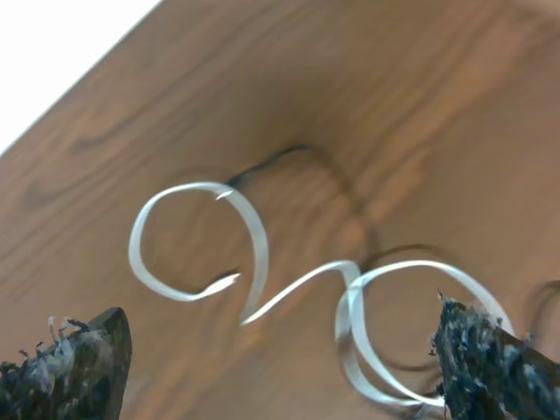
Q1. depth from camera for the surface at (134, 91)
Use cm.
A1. Roughly 43.0cm from the viewpoint.

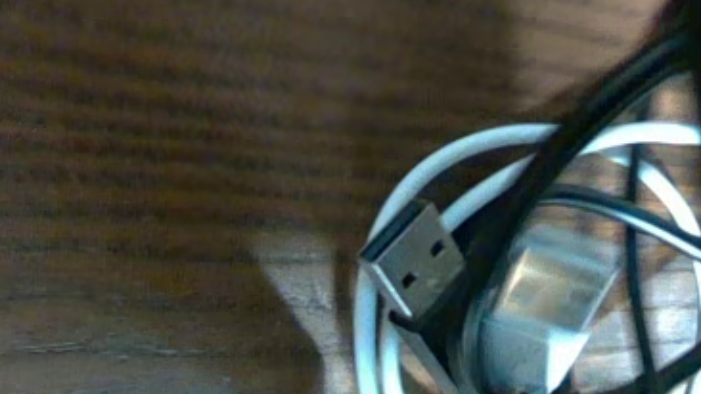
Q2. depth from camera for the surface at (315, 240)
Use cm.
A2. Roughly 8.9cm from the viewpoint.

